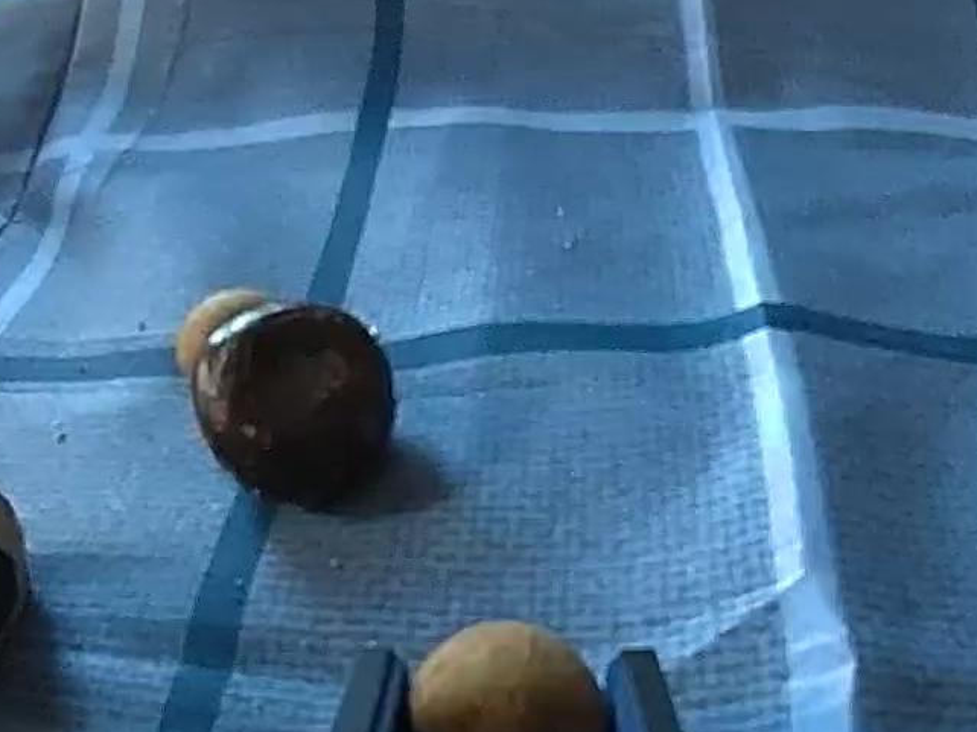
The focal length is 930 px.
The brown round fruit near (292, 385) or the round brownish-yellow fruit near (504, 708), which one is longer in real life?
brown round fruit
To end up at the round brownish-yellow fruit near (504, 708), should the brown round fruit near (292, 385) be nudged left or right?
right
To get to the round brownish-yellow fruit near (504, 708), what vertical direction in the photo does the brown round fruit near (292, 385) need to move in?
down
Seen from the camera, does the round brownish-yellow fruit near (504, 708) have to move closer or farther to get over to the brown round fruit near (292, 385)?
farther
